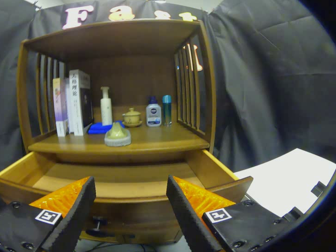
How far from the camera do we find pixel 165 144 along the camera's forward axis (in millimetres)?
409

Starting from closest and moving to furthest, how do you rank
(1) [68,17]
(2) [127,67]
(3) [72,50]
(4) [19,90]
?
(4) [19,90] → (3) [72,50] → (2) [127,67] → (1) [68,17]

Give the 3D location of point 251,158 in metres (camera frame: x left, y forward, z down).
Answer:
(-0.682, 1.051, 0.296)

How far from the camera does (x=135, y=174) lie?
0.43 meters

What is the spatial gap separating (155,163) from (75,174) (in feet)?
0.89

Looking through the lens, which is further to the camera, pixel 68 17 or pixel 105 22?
pixel 68 17

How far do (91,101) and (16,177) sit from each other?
50.1 cm

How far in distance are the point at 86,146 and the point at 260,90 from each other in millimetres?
1252

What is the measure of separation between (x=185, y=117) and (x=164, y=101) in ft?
0.37

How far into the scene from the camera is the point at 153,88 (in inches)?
26.84

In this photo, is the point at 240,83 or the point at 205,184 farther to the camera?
the point at 240,83

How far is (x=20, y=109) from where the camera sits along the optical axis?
272 millimetres

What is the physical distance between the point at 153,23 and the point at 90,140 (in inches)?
17.43

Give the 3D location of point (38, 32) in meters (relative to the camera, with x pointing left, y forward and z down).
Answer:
(1.037, 0.665, -0.930)

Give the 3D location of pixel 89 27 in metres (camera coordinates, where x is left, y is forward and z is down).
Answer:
(0.191, 0.275, -0.305)

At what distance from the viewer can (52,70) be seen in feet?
1.42

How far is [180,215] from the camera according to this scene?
9.9 centimetres

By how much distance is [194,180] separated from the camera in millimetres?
399

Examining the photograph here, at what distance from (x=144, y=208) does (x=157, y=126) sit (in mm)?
466

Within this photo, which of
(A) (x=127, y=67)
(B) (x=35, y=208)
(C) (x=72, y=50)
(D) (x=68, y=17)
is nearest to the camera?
(B) (x=35, y=208)

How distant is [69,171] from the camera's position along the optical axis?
1.294ft

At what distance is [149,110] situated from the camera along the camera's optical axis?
0.60 m

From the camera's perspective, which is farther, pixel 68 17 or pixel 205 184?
pixel 68 17
